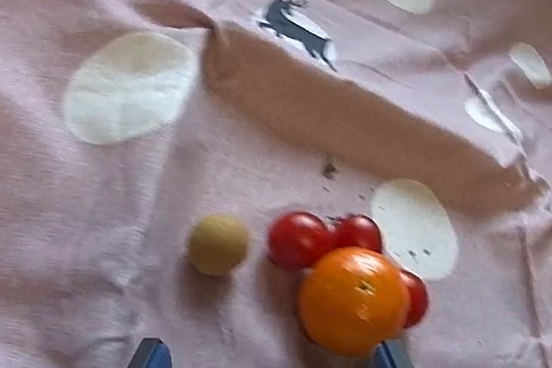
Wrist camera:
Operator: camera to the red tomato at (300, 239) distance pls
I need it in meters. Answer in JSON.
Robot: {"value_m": 0.199}
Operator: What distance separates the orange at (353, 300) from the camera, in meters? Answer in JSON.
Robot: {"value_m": 0.180}
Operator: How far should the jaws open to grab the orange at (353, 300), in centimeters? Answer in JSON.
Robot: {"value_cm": 4.6}
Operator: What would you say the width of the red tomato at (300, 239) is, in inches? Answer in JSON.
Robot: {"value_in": 1.1}
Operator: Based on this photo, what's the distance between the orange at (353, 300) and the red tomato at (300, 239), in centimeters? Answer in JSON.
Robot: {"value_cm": 3.7}
